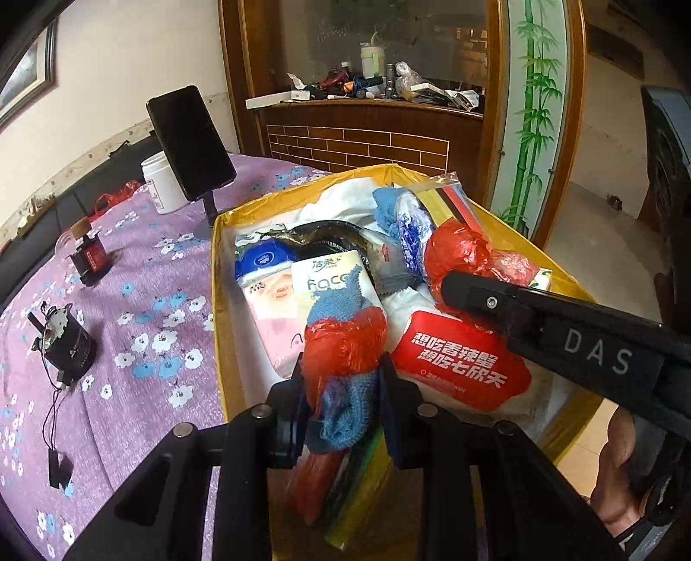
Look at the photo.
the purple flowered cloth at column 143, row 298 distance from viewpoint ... 23.5cm
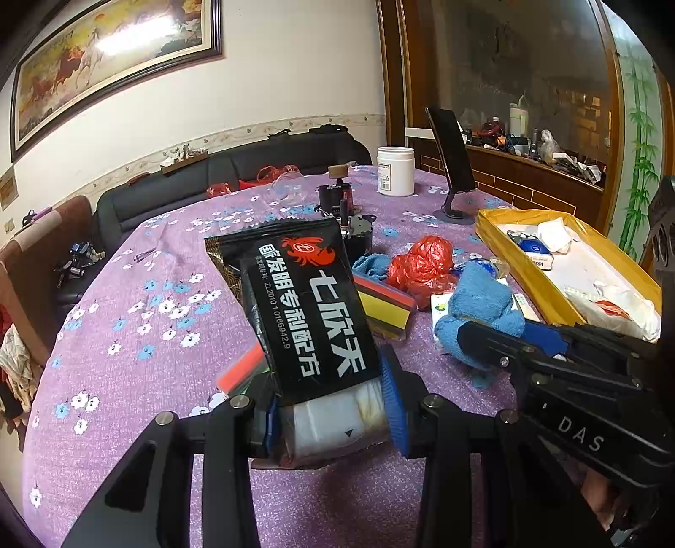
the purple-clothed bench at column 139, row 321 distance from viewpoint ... 24.5cm
